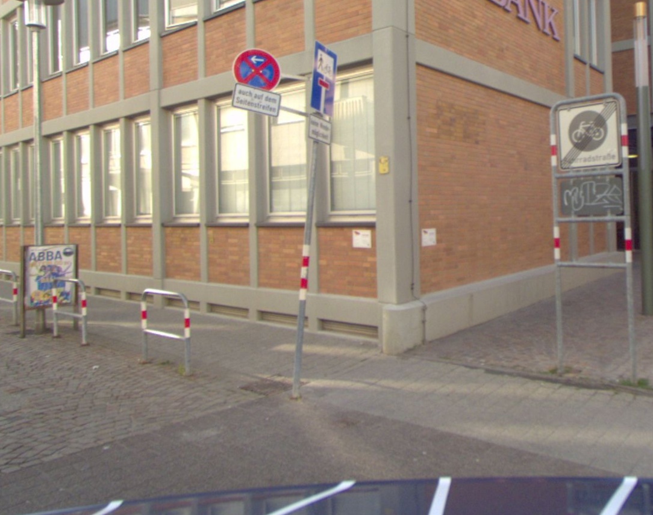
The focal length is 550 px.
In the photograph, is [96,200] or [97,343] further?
[96,200]

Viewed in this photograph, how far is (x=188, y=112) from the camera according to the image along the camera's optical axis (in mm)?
9473

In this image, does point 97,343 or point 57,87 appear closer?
point 97,343

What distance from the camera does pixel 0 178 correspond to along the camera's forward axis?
15.7 metres

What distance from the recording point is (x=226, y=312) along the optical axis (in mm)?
8769

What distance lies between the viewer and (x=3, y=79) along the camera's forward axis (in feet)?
50.7

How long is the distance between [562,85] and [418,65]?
4.73 metres

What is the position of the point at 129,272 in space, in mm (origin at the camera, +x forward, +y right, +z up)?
(11286, -3429, -231)

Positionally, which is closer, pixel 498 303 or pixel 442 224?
pixel 442 224

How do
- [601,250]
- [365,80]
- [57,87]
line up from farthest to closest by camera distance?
[57,87] > [601,250] > [365,80]

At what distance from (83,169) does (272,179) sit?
6025 mm

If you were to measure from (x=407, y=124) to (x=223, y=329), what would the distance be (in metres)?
4.31

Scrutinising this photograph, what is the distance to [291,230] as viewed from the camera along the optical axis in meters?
7.83

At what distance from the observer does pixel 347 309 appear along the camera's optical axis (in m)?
6.95

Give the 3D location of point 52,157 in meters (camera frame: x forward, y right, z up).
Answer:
(13.75, -5.83, 2.31)

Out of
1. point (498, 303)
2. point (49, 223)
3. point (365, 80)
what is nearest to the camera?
point (365, 80)

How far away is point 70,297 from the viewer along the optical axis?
8800 millimetres

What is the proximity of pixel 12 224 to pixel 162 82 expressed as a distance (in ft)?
25.8

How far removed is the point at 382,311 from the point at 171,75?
566cm

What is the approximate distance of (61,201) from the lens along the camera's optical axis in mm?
12888

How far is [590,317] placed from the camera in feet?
25.7

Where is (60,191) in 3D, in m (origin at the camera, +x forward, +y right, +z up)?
(12.85, -5.28, 1.46)

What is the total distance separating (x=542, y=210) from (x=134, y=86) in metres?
7.53
